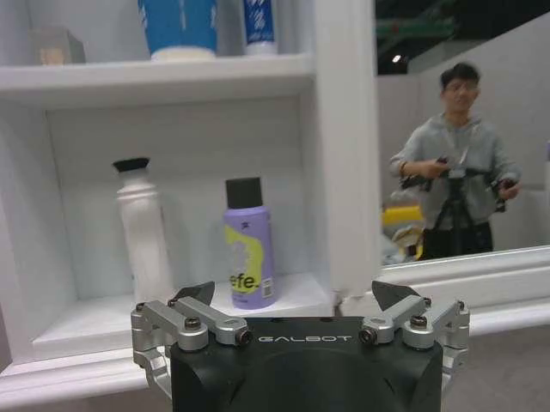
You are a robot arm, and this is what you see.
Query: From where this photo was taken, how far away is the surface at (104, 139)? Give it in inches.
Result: 14.2 inches
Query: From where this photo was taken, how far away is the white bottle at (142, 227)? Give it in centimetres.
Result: 31.0 centimetres
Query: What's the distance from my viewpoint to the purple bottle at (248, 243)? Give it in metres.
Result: 0.307 metres
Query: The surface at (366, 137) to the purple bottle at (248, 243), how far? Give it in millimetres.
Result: 137 millimetres
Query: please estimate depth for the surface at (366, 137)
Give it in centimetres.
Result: 28.2 centimetres
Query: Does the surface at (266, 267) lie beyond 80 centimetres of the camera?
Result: No
